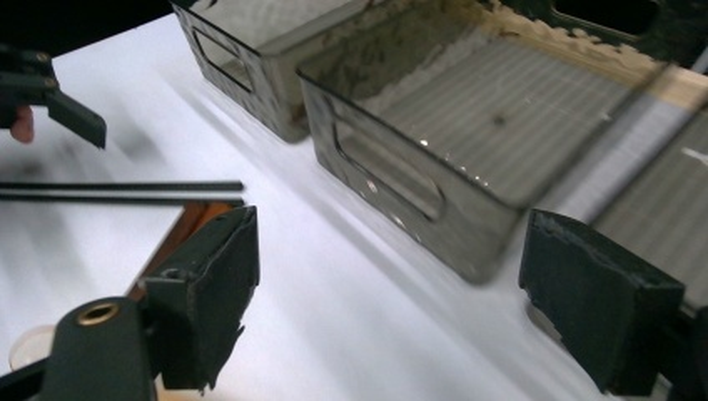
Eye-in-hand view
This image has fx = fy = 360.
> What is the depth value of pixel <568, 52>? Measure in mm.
~330 mm.
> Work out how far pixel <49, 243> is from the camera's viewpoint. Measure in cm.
~25 cm.
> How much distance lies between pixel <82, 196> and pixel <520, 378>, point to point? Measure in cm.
~31 cm.
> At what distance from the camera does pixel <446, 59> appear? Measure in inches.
~13 in.
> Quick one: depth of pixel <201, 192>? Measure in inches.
~10 in.
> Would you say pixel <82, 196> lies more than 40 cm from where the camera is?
No.
